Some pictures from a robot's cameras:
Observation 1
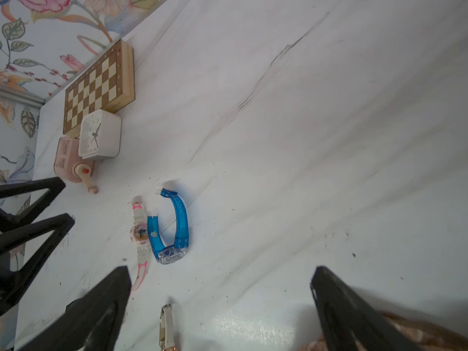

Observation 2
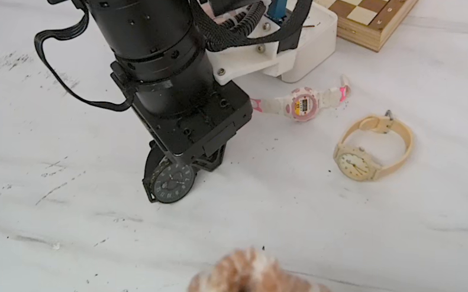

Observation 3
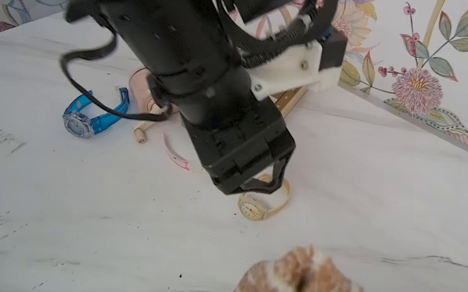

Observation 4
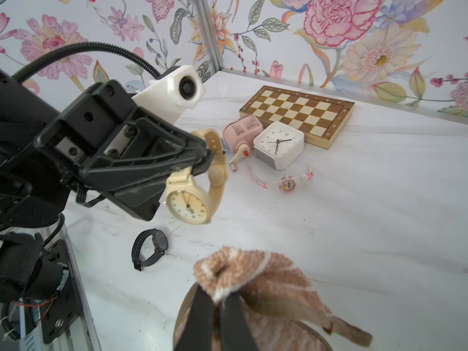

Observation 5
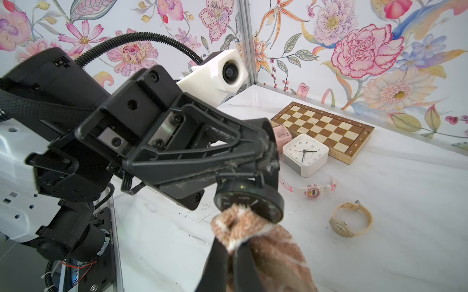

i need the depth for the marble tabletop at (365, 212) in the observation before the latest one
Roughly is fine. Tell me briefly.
Estimated at 354 millimetres.
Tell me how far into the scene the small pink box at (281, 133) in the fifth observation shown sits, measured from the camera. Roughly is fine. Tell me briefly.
451 millimetres from the camera.
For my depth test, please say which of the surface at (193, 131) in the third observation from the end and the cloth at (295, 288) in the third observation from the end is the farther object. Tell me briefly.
My answer is the surface at (193, 131) in the third observation from the end.
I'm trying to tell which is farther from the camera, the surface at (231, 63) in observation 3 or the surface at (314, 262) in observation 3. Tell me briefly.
The surface at (231, 63) in observation 3 is further.
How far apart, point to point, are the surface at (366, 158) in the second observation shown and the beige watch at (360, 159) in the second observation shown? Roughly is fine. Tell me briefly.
I'd say 11 millimetres.
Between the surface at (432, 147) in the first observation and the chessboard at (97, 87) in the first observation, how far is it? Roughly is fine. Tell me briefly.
The distance is about 536 millimetres.
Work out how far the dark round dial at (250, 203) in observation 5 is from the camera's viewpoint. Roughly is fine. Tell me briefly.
It's roughly 85 millimetres from the lens.
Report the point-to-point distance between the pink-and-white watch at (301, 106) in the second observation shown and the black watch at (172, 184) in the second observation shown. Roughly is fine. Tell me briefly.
Roughly 142 millimetres in a straight line.
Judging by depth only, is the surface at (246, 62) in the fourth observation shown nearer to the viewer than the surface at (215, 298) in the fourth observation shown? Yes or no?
no
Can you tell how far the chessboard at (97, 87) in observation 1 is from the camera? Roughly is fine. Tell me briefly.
Around 398 millimetres.
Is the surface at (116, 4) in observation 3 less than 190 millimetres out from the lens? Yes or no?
yes
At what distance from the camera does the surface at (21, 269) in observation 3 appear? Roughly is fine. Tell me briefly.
Around 386 millimetres.
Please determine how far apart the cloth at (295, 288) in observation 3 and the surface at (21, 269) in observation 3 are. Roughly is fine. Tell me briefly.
Best guess: 385 millimetres.
